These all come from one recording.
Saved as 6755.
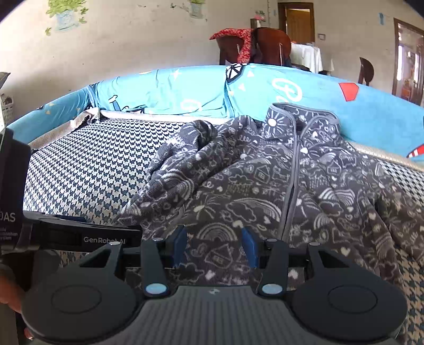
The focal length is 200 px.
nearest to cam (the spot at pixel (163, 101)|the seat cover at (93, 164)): the seat cover at (93, 164)
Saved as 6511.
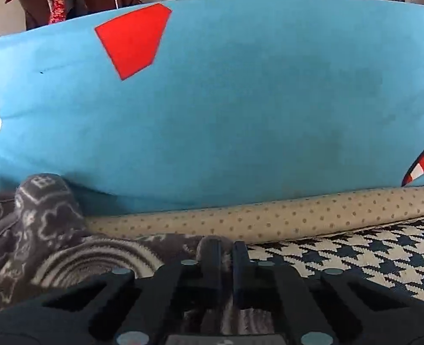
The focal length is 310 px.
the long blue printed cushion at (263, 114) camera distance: 8.7 inches
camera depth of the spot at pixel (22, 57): 8.5 inches
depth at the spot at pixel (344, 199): 8.8 inches
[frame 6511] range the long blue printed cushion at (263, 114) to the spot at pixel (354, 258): 4.7 inches
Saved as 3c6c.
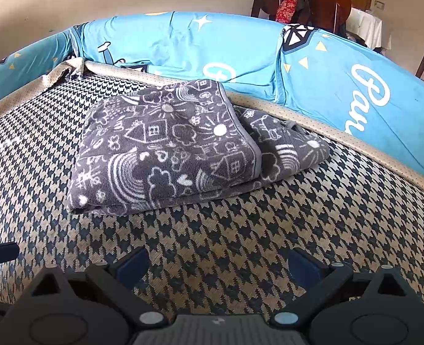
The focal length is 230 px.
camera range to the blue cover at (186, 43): 18.1 inches
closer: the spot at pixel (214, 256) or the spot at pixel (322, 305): the spot at pixel (322, 305)
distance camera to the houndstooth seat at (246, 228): 9.6 inches
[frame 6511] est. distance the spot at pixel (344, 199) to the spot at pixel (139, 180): 6.2 inches
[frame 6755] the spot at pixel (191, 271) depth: 6.9 inches
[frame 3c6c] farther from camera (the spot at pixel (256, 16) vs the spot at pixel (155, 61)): the spot at pixel (256, 16)
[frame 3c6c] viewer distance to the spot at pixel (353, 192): 10.8 inches
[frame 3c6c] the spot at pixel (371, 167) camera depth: 12.4 inches
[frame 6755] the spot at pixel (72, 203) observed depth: 12.3 inches
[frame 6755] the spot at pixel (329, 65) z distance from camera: 70.5 inches
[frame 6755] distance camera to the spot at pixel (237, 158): 14.8 inches
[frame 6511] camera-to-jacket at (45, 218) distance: 7.1 inches
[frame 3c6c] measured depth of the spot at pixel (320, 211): 10.1 inches
